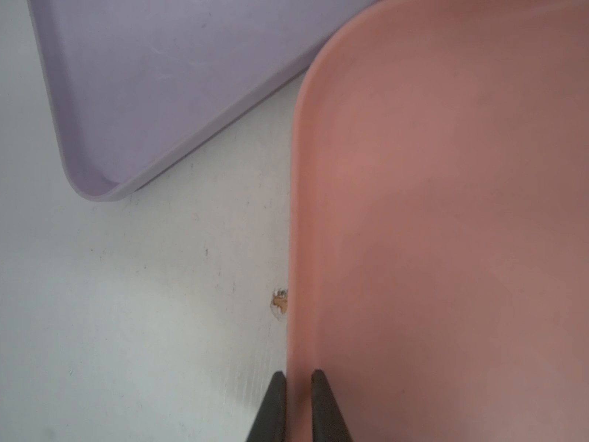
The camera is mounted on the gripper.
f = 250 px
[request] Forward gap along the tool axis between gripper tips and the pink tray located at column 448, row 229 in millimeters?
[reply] 15mm
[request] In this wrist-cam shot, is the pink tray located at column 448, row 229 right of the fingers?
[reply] yep
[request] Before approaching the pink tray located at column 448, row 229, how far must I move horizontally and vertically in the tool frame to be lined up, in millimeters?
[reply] right: 59mm, up: 49mm
